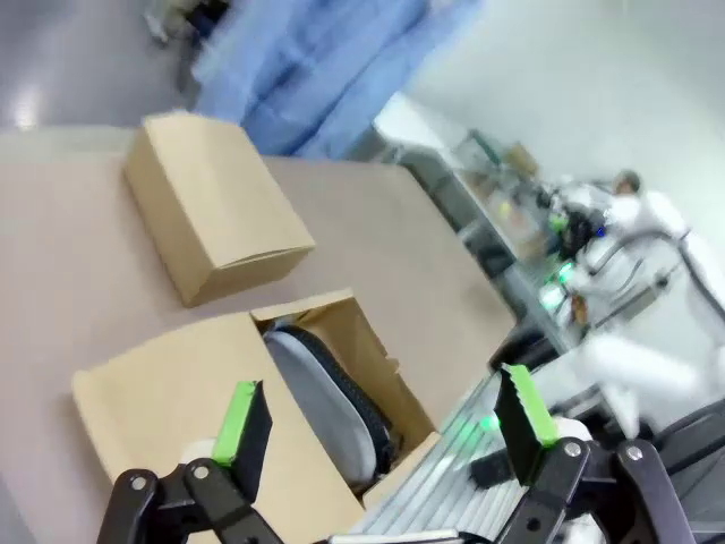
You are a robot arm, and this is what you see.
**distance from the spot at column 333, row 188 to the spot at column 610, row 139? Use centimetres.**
300.3cm

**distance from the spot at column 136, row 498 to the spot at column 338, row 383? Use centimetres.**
37.1cm

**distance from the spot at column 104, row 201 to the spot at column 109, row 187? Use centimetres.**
2.7cm

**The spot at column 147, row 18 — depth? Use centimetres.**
203.8cm

